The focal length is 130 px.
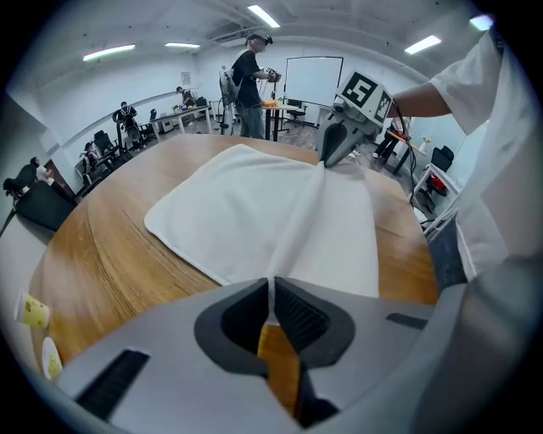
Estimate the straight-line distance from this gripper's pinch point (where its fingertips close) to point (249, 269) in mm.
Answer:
37

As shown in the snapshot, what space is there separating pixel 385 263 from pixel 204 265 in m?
0.24

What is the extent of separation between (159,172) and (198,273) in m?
0.31

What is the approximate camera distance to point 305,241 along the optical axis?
148 mm

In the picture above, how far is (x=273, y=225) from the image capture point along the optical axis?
0.17 metres

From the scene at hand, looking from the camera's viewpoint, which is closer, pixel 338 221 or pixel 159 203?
pixel 338 221

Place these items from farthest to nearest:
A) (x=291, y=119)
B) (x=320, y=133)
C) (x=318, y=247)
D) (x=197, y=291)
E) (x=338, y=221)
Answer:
1. (x=291, y=119)
2. (x=320, y=133)
3. (x=338, y=221)
4. (x=318, y=247)
5. (x=197, y=291)

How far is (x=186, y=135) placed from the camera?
1.609ft

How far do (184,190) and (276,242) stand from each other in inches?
8.00

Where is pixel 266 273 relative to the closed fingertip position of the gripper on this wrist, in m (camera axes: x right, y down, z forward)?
(-0.011, 0.009, 0.022)

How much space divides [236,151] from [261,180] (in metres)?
0.17

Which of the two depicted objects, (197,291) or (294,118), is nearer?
(197,291)

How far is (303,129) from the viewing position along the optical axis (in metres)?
3.23

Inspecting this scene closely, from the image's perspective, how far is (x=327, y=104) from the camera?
174.8 centimetres

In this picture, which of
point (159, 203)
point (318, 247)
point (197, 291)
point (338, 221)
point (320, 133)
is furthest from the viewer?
point (320, 133)

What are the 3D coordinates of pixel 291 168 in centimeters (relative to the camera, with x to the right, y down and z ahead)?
(4.9, -11.0, 27.8)

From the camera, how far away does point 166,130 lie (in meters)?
3.23

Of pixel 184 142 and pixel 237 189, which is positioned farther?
pixel 184 142

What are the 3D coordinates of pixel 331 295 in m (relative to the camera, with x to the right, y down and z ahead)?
(0.039, 0.050, 0.069)

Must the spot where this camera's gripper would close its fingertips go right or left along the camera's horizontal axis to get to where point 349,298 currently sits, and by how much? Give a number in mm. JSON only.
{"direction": "right", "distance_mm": 39}

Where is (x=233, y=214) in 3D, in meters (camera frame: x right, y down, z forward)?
(-0.052, -0.002, 0.180)

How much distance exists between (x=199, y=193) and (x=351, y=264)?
259 millimetres

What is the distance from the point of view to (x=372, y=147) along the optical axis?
2.97 metres

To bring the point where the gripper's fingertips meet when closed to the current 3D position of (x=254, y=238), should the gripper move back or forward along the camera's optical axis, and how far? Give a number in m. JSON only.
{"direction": "forward", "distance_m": 0.046}

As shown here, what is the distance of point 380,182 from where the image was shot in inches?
11.40

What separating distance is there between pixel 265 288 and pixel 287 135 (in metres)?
3.34

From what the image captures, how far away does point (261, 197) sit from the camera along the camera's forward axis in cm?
20.7
